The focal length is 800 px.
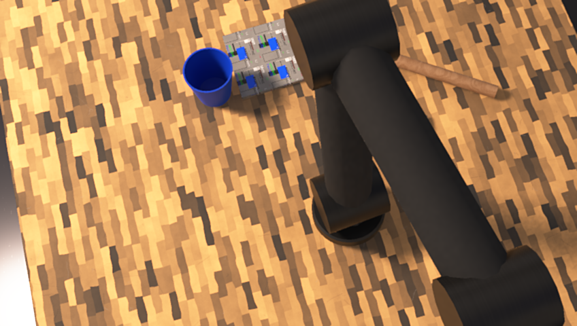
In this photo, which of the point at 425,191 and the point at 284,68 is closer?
the point at 425,191

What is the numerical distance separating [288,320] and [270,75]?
0.472 metres

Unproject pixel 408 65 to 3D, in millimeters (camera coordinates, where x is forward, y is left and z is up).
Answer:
(1517, -229, 186)

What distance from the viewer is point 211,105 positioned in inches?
59.89

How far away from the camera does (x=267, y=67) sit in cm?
154.5

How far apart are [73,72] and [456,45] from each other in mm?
755

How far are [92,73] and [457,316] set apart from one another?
38.62 inches

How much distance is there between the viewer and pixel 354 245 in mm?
1419

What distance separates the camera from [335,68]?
35.92 inches

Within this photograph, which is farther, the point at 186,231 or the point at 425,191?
the point at 186,231

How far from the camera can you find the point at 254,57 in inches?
61.16

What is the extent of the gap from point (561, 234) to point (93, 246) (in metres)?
0.841

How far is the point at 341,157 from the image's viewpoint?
1.148 m

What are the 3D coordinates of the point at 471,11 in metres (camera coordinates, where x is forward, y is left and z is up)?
(1.576, -0.362, 0.300)

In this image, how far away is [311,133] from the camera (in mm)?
1503

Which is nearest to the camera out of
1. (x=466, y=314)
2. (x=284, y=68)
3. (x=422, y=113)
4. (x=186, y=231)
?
(x=466, y=314)

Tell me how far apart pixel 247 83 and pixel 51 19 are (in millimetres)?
433

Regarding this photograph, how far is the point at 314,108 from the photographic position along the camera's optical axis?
4.988 ft

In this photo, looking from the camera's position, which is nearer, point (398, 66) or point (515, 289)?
point (515, 289)

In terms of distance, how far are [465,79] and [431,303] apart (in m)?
0.426

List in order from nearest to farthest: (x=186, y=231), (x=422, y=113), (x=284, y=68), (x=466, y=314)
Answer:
(x=466, y=314), (x=422, y=113), (x=186, y=231), (x=284, y=68)

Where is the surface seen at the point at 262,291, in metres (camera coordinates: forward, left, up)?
(1.404, 0.045, -0.227)

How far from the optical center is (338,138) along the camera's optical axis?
1.100 m
